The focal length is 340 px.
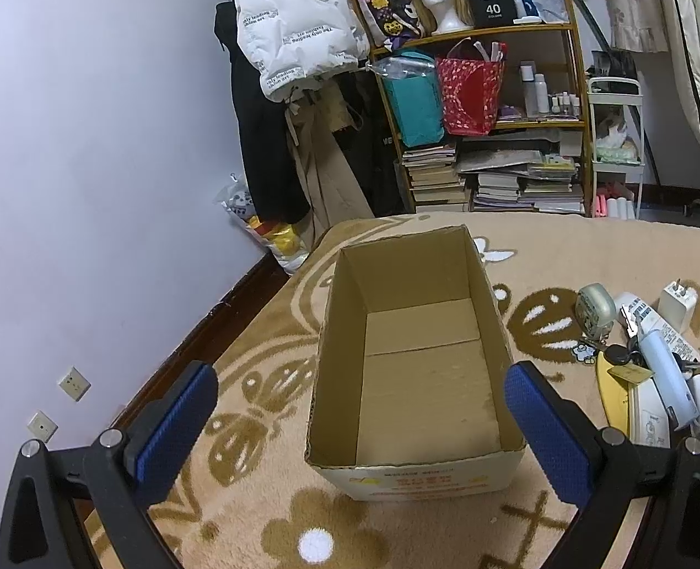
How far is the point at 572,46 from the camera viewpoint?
0.719m

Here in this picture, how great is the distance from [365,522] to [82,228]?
3.494ft

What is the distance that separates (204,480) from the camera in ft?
1.047

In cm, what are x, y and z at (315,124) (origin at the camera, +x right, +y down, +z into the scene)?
(-12.1, -54.2, 106.8)

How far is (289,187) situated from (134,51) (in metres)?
0.785

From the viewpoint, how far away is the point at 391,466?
18.1 centimetres

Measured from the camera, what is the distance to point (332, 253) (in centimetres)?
64.5

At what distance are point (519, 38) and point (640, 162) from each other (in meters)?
0.603

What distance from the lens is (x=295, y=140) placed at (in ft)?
3.479

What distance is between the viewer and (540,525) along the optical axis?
19.3 cm

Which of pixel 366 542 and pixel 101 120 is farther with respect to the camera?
pixel 101 120

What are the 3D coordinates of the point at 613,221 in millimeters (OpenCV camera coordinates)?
(442, -100, 439)

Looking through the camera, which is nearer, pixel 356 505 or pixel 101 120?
pixel 356 505

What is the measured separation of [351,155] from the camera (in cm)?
120.3

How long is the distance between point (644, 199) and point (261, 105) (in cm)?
156.0

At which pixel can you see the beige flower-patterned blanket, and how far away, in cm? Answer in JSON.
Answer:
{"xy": [312, 549], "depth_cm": 23.4}

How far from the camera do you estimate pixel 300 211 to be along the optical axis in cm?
120.8

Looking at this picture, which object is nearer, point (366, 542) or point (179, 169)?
point (366, 542)
